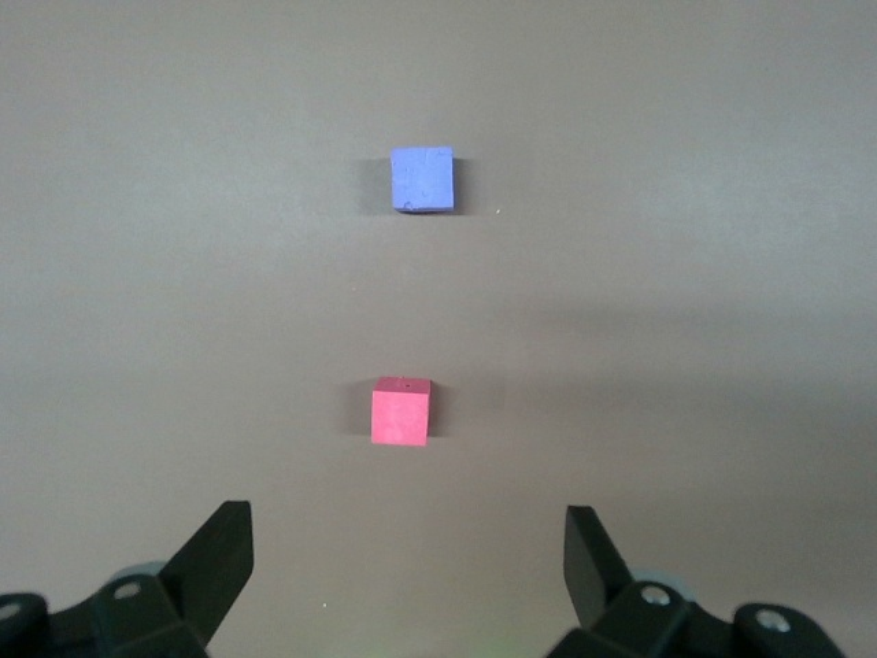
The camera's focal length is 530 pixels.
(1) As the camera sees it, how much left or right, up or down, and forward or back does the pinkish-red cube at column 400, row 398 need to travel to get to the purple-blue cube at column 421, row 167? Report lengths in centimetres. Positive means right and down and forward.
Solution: 2.4, -23.4, -4.1
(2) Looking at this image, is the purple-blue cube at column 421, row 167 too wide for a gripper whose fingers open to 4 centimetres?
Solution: Yes
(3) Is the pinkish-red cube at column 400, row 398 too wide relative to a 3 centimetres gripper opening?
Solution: Yes
